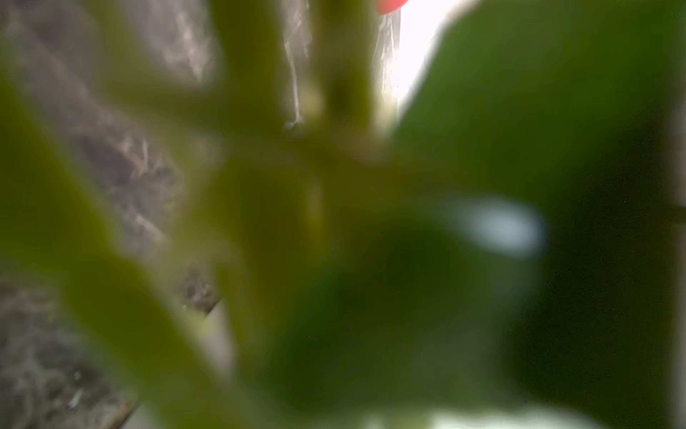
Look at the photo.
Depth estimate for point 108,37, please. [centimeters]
6.1 cm
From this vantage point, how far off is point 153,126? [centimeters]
7.6 cm
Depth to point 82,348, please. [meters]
0.072 m
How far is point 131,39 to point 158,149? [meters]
0.028 m
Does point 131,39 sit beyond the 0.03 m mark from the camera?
Yes
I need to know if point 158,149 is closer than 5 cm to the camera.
No
